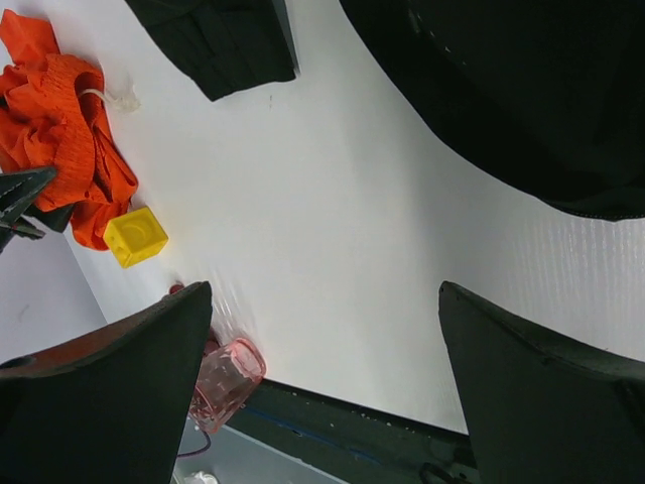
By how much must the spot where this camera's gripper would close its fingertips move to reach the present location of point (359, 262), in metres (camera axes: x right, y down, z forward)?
(0.029, -0.002, 0.188)

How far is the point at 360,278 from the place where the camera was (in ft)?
1.130

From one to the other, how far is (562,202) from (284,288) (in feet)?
0.983

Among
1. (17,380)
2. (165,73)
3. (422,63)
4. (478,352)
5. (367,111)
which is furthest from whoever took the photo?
(165,73)

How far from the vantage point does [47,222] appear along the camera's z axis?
0.553m

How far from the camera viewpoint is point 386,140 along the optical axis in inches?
10.87

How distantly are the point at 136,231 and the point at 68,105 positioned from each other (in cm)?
16.6

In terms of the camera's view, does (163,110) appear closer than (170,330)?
No

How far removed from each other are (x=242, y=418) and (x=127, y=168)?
40.2cm

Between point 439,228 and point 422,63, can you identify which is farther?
point 439,228

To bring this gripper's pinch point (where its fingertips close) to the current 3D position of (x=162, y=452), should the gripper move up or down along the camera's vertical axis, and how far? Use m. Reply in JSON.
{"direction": "down", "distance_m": 0.040}

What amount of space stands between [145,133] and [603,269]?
469 mm

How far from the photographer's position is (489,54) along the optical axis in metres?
0.136

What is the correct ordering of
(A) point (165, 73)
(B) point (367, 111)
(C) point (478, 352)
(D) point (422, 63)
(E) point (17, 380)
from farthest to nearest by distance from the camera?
(A) point (165, 73), (B) point (367, 111), (D) point (422, 63), (C) point (478, 352), (E) point (17, 380)

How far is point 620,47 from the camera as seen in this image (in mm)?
107

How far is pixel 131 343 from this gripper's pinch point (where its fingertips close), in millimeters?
74

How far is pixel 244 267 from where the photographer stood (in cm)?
44.7

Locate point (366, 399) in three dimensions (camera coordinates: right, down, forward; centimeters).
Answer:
(4.0, 16.0, 40.6)

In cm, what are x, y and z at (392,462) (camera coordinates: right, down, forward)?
(6.9, 23.0, 41.4)

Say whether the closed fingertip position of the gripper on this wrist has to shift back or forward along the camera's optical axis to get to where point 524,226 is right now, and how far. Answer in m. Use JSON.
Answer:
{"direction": "forward", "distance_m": 0.092}

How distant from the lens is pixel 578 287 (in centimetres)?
23.6

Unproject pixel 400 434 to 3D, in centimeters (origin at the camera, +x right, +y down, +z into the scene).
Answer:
(7.3, 18.8, 39.0)

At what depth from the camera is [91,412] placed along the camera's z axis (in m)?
0.075

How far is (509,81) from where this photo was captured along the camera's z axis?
0.138m

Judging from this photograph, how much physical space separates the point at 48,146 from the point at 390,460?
1.793ft

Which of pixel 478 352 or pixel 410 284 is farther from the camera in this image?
pixel 410 284

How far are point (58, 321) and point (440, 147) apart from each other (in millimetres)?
888
